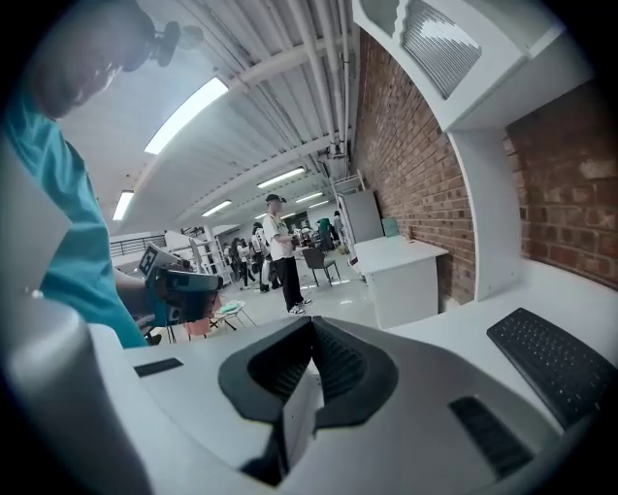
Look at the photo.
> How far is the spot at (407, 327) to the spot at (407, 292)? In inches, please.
approx. 25.6 inches
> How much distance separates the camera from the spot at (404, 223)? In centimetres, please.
approx. 146.0 centimetres
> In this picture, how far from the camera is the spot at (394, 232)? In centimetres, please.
approx. 170.6 centimetres
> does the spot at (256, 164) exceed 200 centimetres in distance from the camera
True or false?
true
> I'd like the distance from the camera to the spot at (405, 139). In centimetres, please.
approx. 85.3 centimetres
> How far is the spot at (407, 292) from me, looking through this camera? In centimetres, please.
approx. 86.9 centimetres
